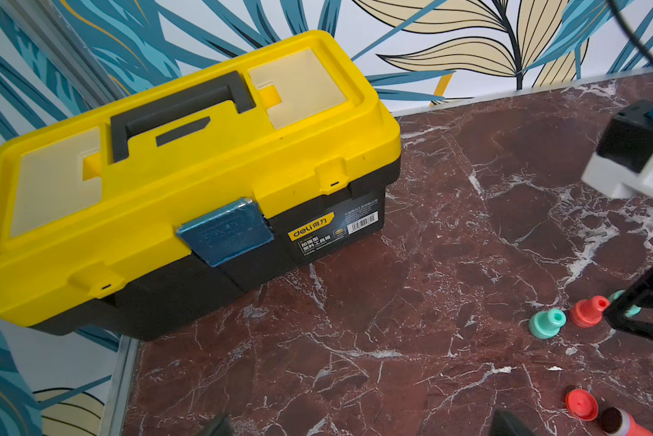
Split the photo with one vertical cut so the black handle at (169, 108) and the red cap at (581, 403) land in different parts: is the black handle at (169, 108) in the left or right part?
[a] right [b] left
b
If a plate must go to the right of both the black handle at (169, 108) and the red cap at (581, 403) in the image, which one must it go beside, the black handle at (169, 108) or the red cap at (581, 403)?
[a] the red cap [b] the black handle
a
